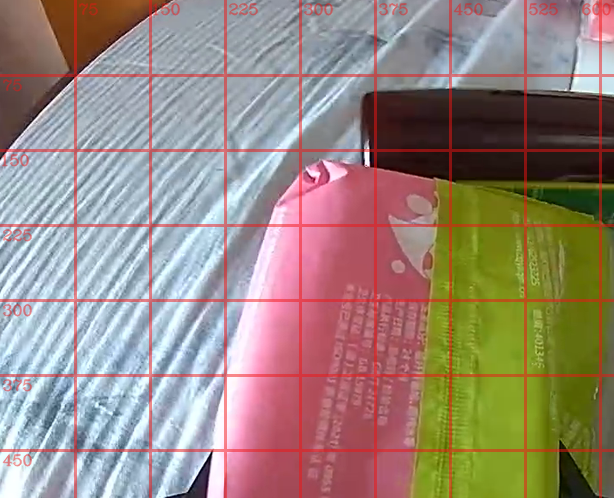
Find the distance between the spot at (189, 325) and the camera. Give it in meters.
0.180

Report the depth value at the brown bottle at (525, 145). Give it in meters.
0.141

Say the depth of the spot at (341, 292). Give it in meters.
0.099

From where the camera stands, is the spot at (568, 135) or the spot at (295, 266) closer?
spot at (295, 266)

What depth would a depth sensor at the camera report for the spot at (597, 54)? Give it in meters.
0.186

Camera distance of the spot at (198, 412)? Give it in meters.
0.159

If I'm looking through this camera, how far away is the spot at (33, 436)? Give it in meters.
0.162

